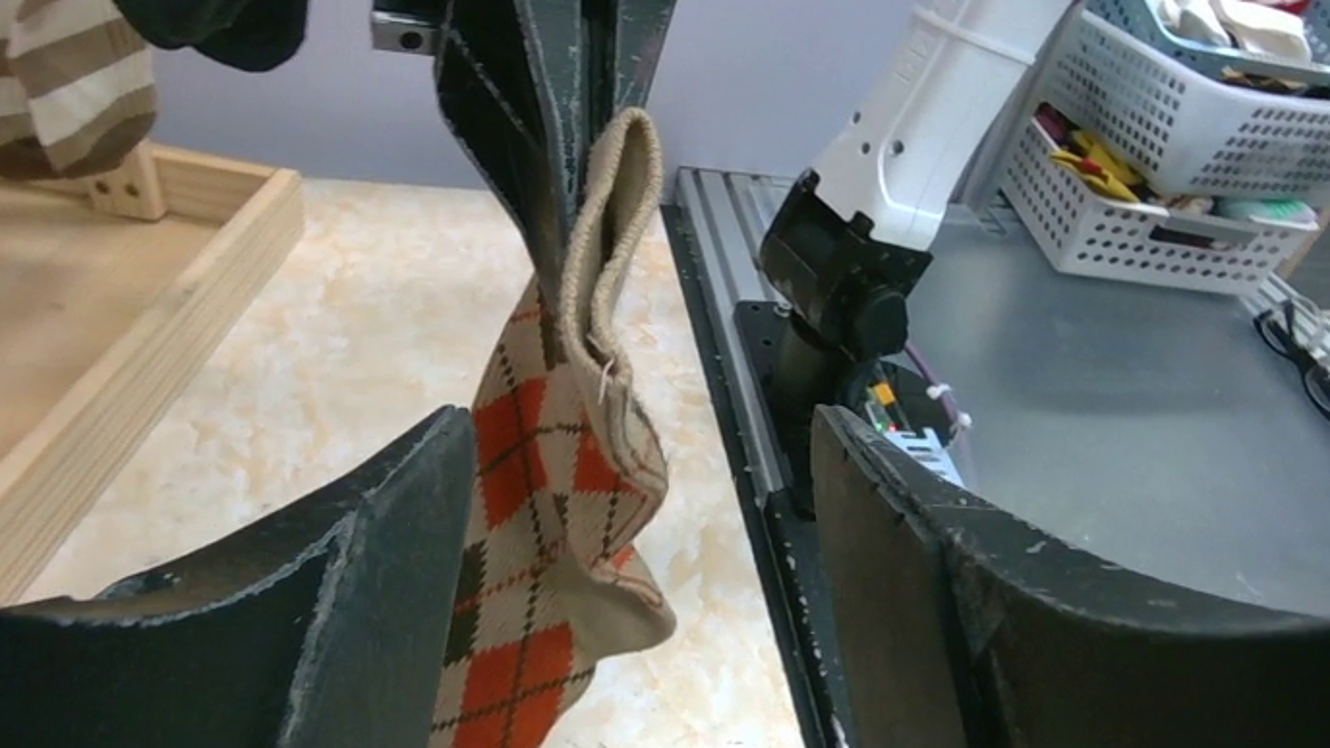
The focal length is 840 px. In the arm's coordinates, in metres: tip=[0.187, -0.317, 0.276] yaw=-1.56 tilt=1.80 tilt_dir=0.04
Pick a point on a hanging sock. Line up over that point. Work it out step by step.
Hanging sock: pixel (553, 459)
Spot straight below the gripper: below the picture
Gap right in the picture ≈ -0.016 m
Gap up in the picture ≈ 0.041 m
Picture right, in the arm's axes = (cos(yaw), sin(yaw)) = (cos(-1.56), sin(-1.56)) = (0.011, -1.000)
Picture up, in the arm's axes = (-sin(yaw), cos(yaw)) = (1.000, 0.011)
Move = gap right × picture right + gap up × picture up = -0.016 × (0.011, -1.000) + 0.041 × (1.000, 0.011) = (0.041, 0.016) m
Goal = tip + move = (0.187, -0.317) + (0.041, 0.016) = (0.228, -0.301) m
Distance to move = √(0.041² + 0.016²) = 0.044 m
Already lined up (within 0.02 m)? 0.044 ≥ 0.02, so no
